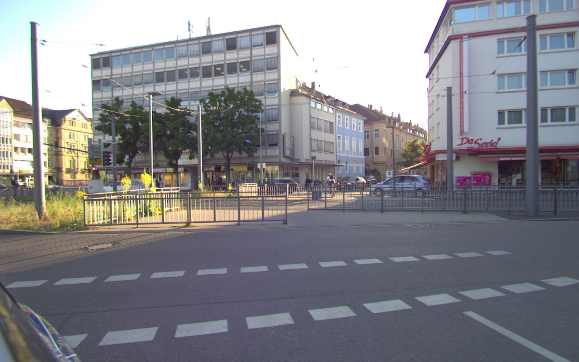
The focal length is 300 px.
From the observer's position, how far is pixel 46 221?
891cm

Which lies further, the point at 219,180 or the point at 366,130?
the point at 366,130

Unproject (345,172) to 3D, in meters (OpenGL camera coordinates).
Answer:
(10.49, 1.28, -51.98)

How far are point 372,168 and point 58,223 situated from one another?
62.3 meters

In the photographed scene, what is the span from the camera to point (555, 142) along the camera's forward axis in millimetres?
23555

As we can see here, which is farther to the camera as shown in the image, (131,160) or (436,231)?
(131,160)

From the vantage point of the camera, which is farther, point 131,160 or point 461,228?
point 131,160

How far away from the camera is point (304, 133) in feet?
136

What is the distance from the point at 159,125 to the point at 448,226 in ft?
113

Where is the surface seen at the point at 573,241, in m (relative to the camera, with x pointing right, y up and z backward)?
(5.97, -1.23, -6.22)

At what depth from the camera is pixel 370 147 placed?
215ft

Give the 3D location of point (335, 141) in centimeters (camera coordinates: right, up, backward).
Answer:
(819, 609, -4849)

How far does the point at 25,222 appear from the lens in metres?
8.72

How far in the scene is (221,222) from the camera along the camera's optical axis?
29.0ft

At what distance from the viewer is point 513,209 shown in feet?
39.3

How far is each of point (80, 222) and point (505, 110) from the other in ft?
96.9

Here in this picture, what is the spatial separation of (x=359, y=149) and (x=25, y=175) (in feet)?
252

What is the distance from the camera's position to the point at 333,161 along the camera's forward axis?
47.8 metres

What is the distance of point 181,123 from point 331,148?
78.0 feet

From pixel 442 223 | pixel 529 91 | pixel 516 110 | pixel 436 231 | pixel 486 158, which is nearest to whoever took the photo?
pixel 436 231

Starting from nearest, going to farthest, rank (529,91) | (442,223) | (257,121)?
(442,223)
(529,91)
(257,121)

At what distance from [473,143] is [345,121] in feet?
98.0

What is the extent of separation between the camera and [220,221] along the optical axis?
356 inches
